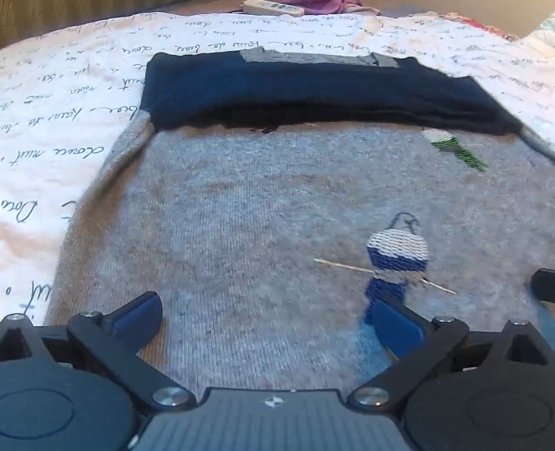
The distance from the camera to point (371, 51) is 462 mm.
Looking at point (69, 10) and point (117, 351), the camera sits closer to point (117, 351).
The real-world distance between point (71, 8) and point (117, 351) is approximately 1094 mm.
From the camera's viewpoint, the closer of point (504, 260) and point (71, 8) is point (504, 260).
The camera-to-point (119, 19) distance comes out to 550 mm.
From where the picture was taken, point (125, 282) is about 162 mm away.
